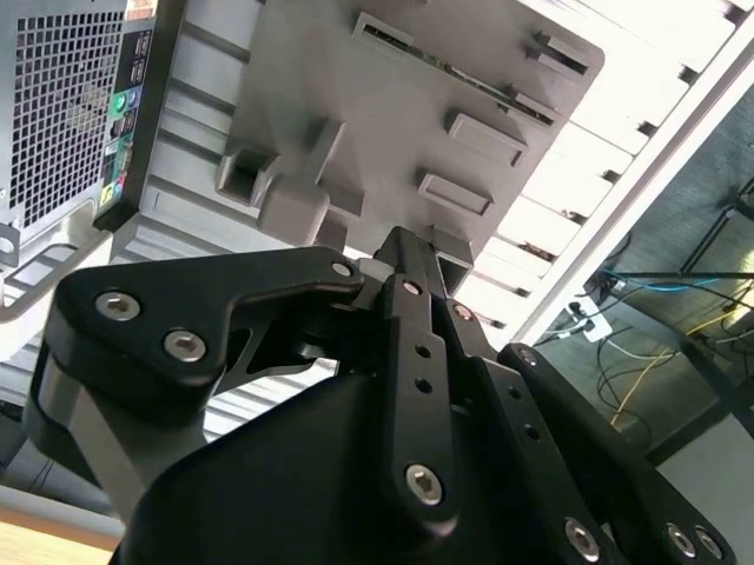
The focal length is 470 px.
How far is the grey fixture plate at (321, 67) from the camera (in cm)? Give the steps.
Real size ≈ 23.3 cm
Edge pixels: (233, 119), (558, 129)
Size in the image = √((558 - 233)² + (129 - 119)²) = 325 px
Distance from the camera = focal length · real size / size in the image = 470 · 23.3 / 325 = 33.7 cm
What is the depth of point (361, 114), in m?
0.33
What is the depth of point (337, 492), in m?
0.07
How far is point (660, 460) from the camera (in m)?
1.68
